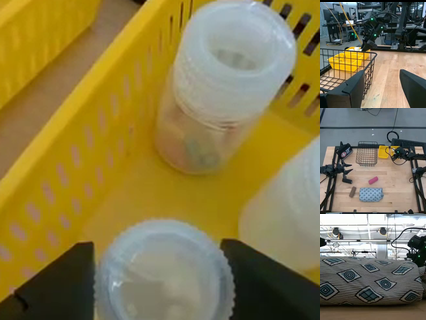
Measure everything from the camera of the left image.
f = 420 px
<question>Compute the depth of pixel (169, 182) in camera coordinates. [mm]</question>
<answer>That's 166 mm.</answer>
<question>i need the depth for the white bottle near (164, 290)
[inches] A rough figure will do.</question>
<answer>Around 3 in.</answer>
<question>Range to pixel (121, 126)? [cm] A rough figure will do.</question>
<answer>Roughly 15 cm.</answer>
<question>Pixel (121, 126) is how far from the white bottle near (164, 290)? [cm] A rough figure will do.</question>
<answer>Roughly 8 cm.</answer>
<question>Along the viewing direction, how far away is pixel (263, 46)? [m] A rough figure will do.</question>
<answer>It's roughly 0.12 m from the lens.</answer>
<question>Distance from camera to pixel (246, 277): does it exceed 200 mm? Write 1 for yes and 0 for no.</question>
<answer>0</answer>
